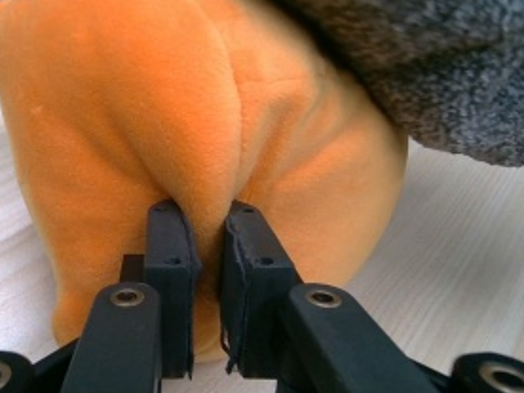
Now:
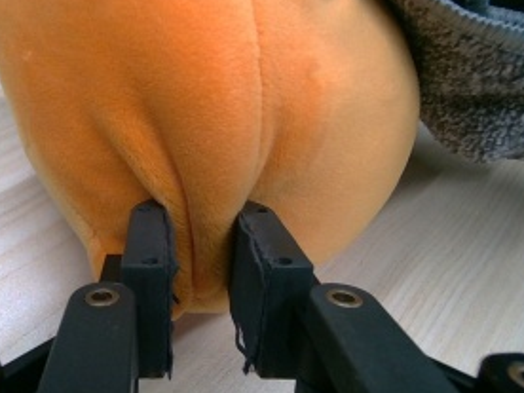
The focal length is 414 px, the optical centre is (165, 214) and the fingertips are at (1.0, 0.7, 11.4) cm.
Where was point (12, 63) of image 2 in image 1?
[18, 110]
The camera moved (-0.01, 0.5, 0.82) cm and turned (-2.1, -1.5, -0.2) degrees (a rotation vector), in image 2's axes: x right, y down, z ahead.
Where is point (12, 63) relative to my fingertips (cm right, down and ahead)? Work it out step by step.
In image 1: (18, 110)
Lens distortion: small
Corrected for the turn = (18, 110) rotated by (2.1, 1.5, 0.2) degrees = (29, 94)
Shift in y = 94 - 63 = 31 px
Pixels from centre = 94 - 214 = -120 px
Depth = (focal length × move down - pixels from centre × move ahead) / shift = (414 × 0.5 - (-120) × 0.82) / 31 = (207 - (-98.4)) / 31 = 305.4 / 31 = 9.9 cm
Right of the camera = (x - centre x) × depth / focal length = (12 - 165) × 9.9 / 414 = -3.7 cm
Down from the camera = (y - centre y) × depth / focal length = (63 - 214) × 9.9 / 414 = -3.6 cm
Offset = (right, down, depth) - fingertips = (-3.7, -3.6, 9.9) - (1.0, 0.7, 11.4) = (-4.7, -4.3, -1.5) cm
Between the fingers? no
